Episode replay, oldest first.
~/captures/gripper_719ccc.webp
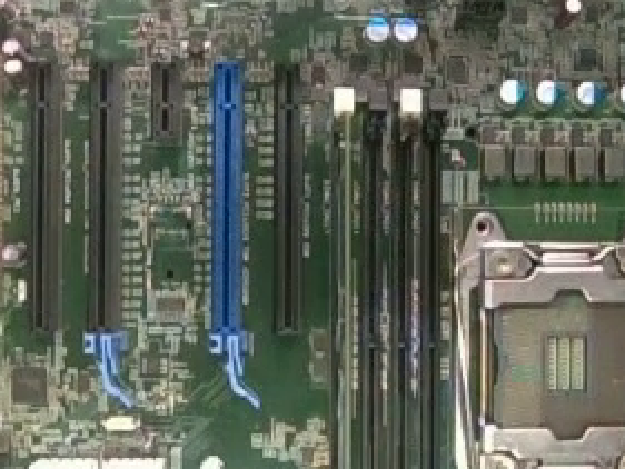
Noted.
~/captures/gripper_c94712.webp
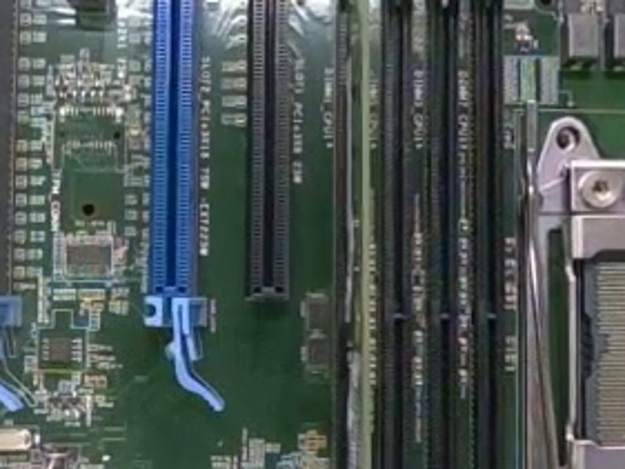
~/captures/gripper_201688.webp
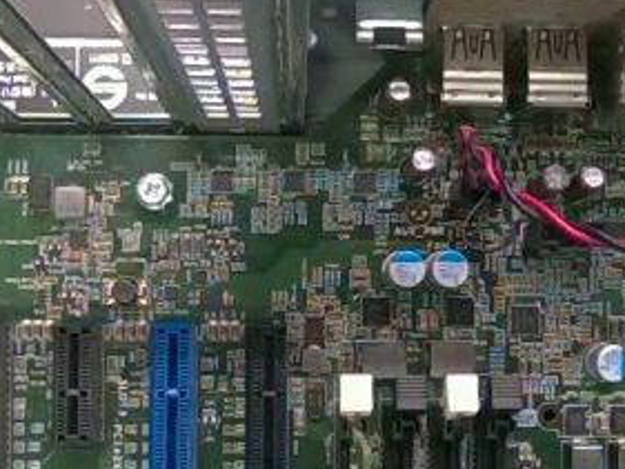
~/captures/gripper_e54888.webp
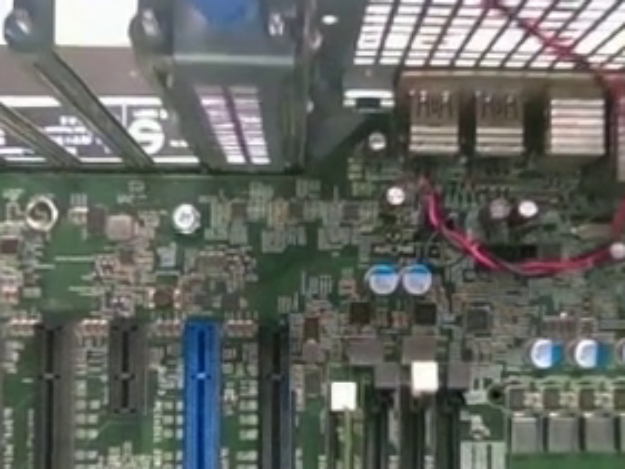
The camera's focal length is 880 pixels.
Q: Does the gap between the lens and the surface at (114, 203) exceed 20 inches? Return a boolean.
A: False
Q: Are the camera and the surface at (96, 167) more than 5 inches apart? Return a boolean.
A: True
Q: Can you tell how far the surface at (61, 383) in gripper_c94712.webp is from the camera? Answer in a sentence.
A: It's about 7.5 inches away.
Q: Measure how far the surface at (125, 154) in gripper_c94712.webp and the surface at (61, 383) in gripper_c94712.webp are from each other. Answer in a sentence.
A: It's about 2.1 inches.
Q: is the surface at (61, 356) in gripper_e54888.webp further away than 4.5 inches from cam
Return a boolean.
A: True
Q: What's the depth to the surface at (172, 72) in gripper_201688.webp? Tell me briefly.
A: Depth: 6.0 inches.
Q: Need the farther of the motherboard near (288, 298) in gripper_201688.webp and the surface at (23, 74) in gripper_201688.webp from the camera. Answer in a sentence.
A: The motherboard near (288, 298) in gripper_201688.webp is further.
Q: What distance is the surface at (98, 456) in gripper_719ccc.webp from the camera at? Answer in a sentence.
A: I'd estimate 11.5 inches.
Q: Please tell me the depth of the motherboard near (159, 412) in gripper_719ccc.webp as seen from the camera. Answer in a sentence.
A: The camera is 11.6 inches from the motherboard near (159, 412) in gripper_719ccc.webp.
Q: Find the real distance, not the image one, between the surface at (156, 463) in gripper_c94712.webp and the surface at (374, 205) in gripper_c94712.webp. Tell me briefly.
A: About 2.9 inches apart.
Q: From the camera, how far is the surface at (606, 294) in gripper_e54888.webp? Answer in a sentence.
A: I'd estimate 9.9 inches.
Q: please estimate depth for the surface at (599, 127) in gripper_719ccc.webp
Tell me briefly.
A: Roughly 11.9 inches from the viewpoint.
